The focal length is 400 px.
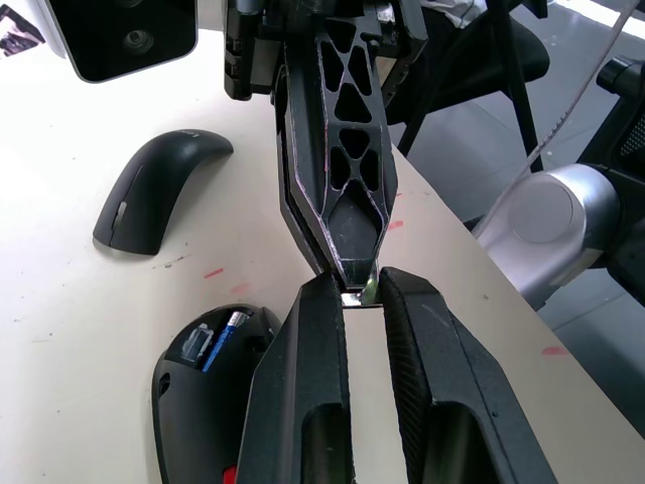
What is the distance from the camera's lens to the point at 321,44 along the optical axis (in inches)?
4.34

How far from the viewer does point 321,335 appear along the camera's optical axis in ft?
0.230

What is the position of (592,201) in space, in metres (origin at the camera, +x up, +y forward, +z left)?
(0.036, 0.317, -0.218)

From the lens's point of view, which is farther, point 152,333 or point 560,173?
point 560,173

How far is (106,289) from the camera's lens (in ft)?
0.756

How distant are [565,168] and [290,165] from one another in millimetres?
327

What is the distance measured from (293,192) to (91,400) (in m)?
0.160

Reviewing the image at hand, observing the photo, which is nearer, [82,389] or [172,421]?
[172,421]

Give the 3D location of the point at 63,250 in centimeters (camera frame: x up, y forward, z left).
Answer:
(-0.4, 25.9, 17.5)

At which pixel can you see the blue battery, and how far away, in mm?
[221, 340], 170 mm

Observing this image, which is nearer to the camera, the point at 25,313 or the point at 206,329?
the point at 206,329

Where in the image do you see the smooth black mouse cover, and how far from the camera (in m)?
(151, 191), 0.244 m

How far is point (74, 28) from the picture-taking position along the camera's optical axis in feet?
0.366

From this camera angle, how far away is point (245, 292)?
0.209 meters

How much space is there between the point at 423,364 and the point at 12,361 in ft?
0.803

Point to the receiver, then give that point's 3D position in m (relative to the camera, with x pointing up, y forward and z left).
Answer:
(357, 296), at (-0.013, 0.099, -0.008)

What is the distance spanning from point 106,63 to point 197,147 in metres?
0.140

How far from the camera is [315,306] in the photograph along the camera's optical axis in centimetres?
7.8

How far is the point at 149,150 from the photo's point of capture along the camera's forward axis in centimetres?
25.8

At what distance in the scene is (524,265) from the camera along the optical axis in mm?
365
